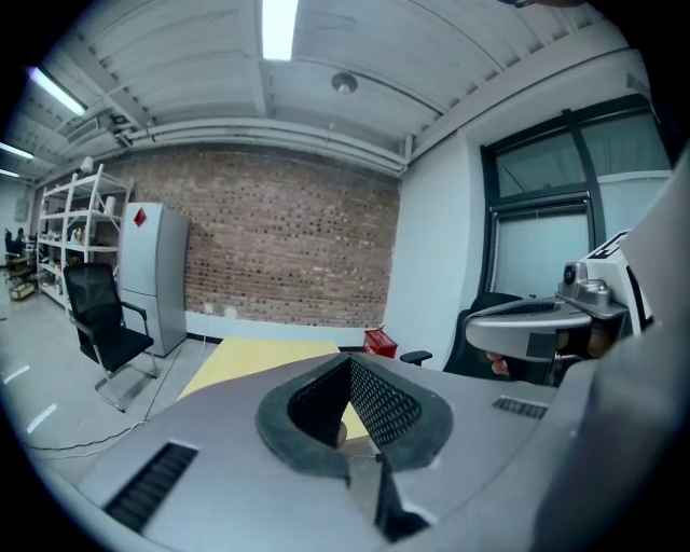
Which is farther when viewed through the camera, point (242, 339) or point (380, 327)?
point (380, 327)

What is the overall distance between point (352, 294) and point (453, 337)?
1220mm

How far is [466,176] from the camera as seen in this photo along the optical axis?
104.9 centimetres

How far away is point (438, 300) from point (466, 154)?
132.1 cm

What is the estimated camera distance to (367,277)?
2.041m

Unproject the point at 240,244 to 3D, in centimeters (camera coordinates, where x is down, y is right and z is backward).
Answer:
(-31.4, -114.7, -158.3)

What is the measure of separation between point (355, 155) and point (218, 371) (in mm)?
2181

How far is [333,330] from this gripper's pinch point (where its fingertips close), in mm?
1998

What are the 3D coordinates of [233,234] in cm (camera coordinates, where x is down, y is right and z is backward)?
(-42.1, -123.2, -154.8)

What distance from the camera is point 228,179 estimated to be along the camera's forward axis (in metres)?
1.449

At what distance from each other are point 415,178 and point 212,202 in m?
2.394

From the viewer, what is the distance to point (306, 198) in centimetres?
173.6

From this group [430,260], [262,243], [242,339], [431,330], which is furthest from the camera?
[262,243]

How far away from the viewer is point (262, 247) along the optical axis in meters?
1.657

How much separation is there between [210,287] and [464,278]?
2.471 m

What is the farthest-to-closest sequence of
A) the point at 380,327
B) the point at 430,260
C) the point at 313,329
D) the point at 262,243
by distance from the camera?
the point at 380,327 → the point at 313,329 → the point at 262,243 → the point at 430,260

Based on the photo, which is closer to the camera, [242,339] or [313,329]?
[242,339]

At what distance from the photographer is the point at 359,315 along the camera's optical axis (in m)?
2.063

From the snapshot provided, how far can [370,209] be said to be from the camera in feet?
6.449

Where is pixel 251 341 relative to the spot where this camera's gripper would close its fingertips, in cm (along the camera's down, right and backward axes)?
(29.2, -48.1, -60.5)

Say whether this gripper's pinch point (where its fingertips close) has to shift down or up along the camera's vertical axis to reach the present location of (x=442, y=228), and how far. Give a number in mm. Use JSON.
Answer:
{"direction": "up", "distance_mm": 463}

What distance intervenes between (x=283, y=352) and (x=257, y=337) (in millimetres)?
1362

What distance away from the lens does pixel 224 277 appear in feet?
5.126

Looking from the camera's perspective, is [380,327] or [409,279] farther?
[380,327]

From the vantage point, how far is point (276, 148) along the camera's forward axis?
1.559 metres

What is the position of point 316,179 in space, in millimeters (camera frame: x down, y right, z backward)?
(-1101, -345, -1741)

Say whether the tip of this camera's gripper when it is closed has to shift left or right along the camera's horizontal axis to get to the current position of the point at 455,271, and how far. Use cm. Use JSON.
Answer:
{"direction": "right", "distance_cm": 87.5}
